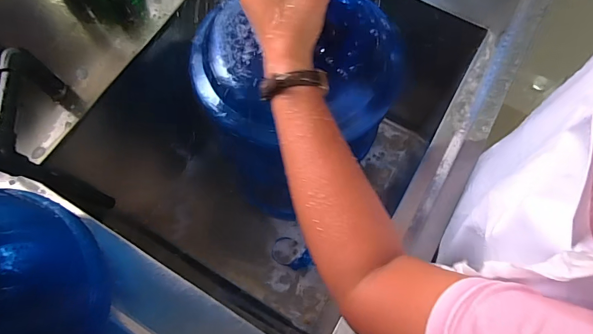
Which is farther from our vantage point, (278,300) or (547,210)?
(278,300)

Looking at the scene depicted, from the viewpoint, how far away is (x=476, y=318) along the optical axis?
192 millimetres

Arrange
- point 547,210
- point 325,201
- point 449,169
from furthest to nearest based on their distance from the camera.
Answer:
1. point 449,169
2. point 325,201
3. point 547,210

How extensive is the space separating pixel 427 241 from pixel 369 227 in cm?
15.6

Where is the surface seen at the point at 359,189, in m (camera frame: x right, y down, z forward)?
(0.054, 0.020, 0.312)

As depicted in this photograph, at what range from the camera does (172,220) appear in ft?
2.63

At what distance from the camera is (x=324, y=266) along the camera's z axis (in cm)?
28.7

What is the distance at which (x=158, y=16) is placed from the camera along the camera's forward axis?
55.1 centimetres

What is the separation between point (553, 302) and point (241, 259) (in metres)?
0.64

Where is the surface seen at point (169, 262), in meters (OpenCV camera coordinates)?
(-0.241, 0.182, 0.686)

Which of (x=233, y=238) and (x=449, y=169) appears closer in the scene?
(x=449, y=169)

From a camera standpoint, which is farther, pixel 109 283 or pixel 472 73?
pixel 472 73

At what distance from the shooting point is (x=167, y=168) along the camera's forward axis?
0.84 meters

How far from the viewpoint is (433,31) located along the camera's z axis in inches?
23.11

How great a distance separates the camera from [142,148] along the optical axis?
83.0 cm

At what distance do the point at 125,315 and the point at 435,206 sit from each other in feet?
1.25

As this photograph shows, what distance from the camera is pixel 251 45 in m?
0.39

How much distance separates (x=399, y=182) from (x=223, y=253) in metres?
0.42

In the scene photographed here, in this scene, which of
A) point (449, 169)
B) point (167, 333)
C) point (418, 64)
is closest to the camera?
point (167, 333)

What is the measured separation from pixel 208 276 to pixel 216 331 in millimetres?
316

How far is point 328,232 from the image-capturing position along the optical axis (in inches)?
11.55

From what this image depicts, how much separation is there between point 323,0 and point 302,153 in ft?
0.44

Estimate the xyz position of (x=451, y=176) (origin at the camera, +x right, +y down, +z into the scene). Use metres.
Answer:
(0.195, 0.013, 0.455)
